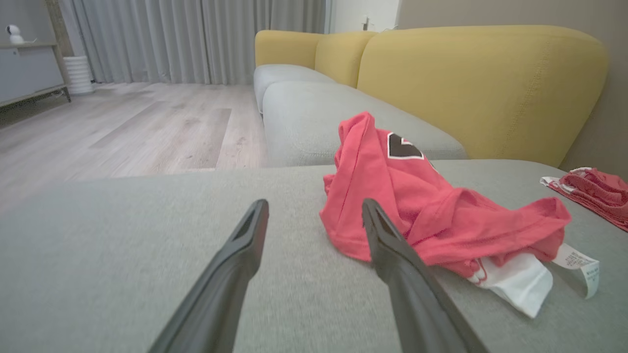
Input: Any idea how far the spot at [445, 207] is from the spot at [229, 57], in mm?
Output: 3651
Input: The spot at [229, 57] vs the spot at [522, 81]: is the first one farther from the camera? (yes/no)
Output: Yes
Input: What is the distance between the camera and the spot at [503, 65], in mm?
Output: 639
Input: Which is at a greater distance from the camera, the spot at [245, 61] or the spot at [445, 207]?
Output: spot at [245, 61]
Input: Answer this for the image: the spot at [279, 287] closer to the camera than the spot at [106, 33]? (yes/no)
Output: Yes
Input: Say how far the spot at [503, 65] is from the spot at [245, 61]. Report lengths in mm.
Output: 3281
